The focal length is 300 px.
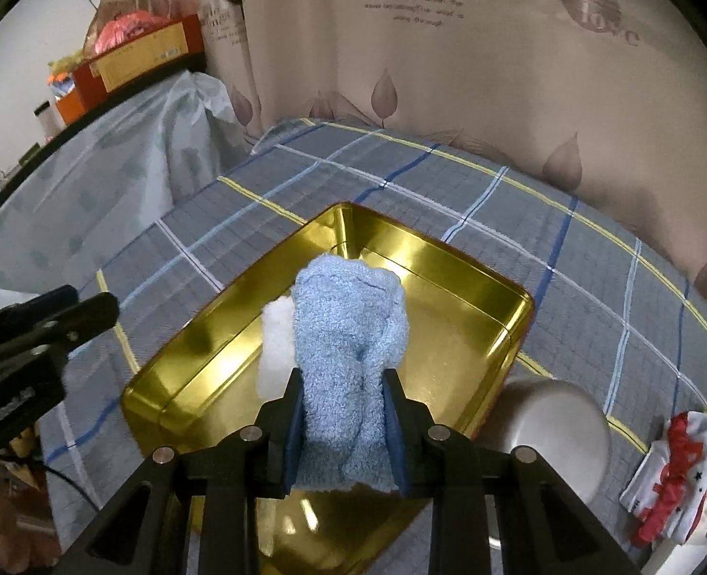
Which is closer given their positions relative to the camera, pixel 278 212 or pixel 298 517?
pixel 298 517

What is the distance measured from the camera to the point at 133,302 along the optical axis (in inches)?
9.79

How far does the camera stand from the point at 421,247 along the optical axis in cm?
22.1

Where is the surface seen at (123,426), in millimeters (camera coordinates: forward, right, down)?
(167, -188, 111)

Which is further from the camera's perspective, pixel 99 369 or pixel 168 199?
pixel 168 199

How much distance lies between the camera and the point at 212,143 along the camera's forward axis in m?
0.68

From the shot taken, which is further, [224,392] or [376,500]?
[224,392]

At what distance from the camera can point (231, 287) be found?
0.628 ft

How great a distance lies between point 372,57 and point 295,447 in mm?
491

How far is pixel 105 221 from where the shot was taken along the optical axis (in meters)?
0.55

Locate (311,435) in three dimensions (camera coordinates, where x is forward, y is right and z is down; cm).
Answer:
(9.5, -1.5, 5.2)

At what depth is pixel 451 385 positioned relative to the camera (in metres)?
0.19

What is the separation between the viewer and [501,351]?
193 mm

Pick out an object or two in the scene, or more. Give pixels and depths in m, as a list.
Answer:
- gold tin (469, 283): 0.208 m
- blue towel (349, 341): 0.113 m
- white towel (275, 341): 0.171 m

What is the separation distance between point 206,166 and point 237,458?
0.83m

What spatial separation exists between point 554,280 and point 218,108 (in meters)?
0.82

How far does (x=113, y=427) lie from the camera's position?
16.6 cm

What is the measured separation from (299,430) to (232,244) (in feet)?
0.81
